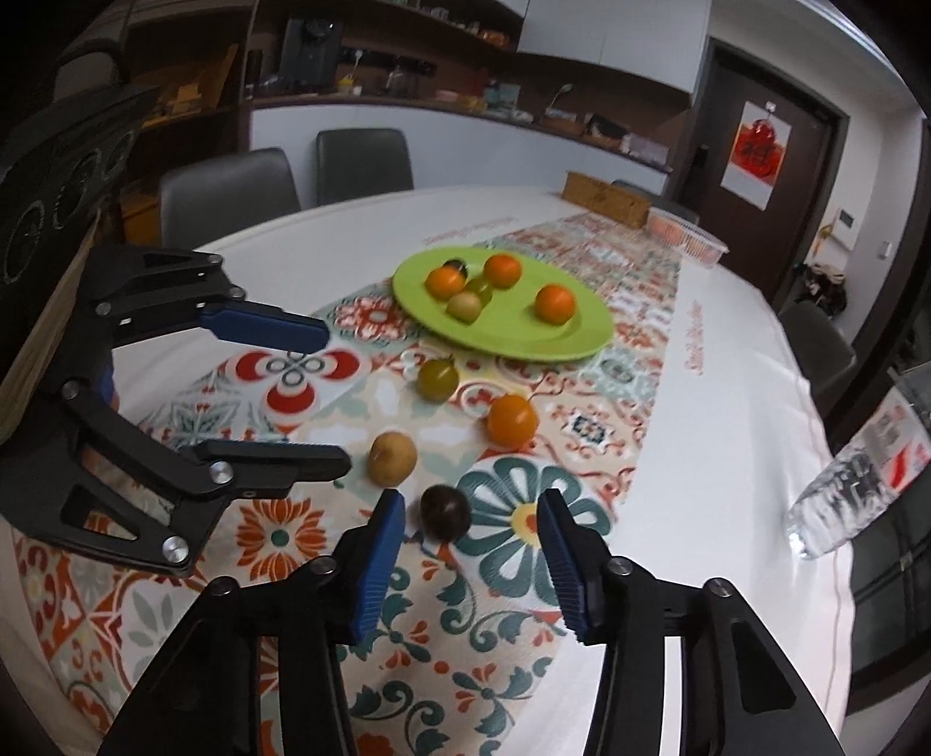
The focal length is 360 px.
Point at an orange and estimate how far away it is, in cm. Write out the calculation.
Pixel: (512, 421)
Endpoints: (502, 446), (521, 396)
Size in pixels = sqrt((521 - 502)^2 + (446 - 396)^2) = 53 px
True size: about 3.2 cm
Depth = focal length * true size / size in pixels = 360 * 3.2 / 53 = 21.7 cm
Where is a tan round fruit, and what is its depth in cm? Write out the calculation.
Pixel: (393, 455)
Endpoints: (379, 485), (403, 434)
Size in pixels = sqrt((403 - 379)^2 + (485 - 434)^2) = 56 px
True size: about 3.0 cm
Depth = focal length * true size / size in pixels = 360 * 3.0 / 56 = 19.3 cm
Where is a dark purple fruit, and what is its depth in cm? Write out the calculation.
Pixel: (444, 507)
Endpoints: (420, 516), (470, 509)
Size in pixels = sqrt((470 - 420)^2 + (516 - 509)^2) = 50 px
True size: about 2.4 cm
Depth = focal length * true size / size in pixels = 360 * 2.4 / 50 = 17.3 cm
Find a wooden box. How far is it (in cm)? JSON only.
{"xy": [596, 195], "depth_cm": 87.7}
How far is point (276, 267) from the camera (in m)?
0.351
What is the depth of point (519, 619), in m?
0.147
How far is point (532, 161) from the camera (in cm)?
172.1
